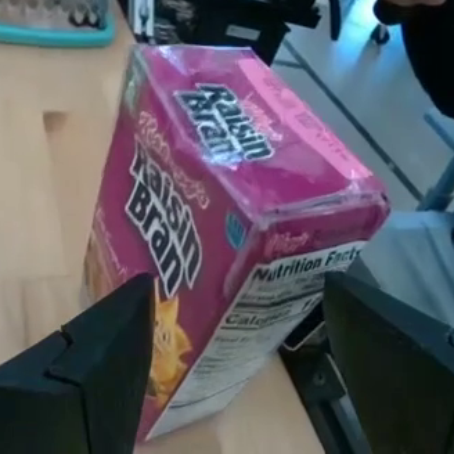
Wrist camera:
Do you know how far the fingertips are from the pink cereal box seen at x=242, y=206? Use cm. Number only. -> 2.5
